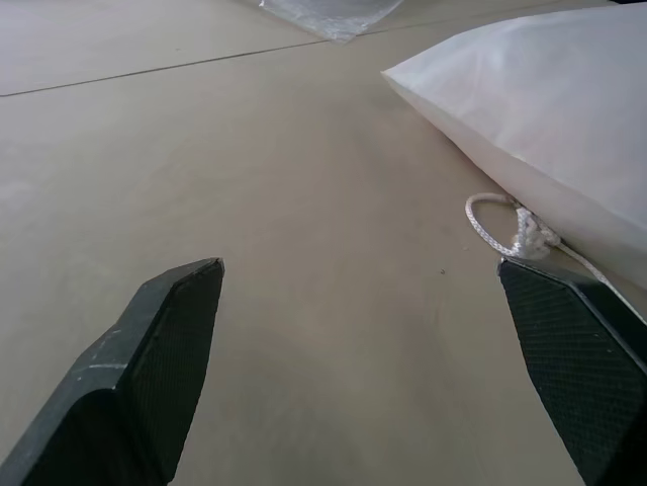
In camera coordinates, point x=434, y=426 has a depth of 0.130 metres.
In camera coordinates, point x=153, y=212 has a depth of 0.184 metres.
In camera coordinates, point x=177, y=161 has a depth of 0.208 metres.
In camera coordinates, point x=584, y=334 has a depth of 0.067 metres.
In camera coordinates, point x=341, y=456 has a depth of 0.121 metres.
